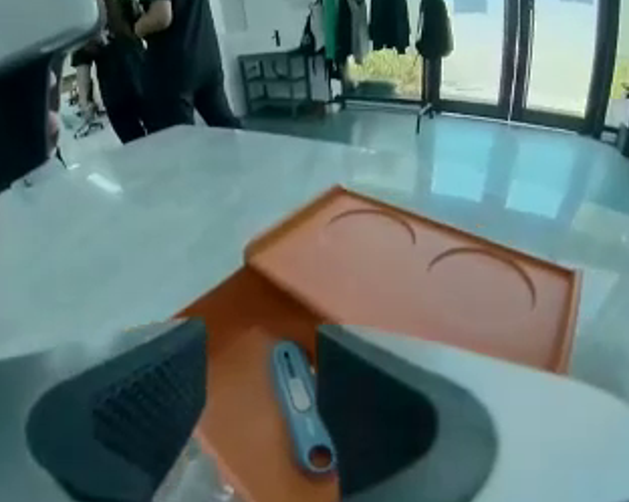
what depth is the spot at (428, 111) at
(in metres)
2.733 metres
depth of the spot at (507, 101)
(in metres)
2.415 metres
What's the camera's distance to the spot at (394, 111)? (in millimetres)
2898 millimetres
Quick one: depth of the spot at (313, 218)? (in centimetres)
30.0 centimetres
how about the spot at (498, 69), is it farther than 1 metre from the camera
yes
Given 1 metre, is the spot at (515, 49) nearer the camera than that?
no
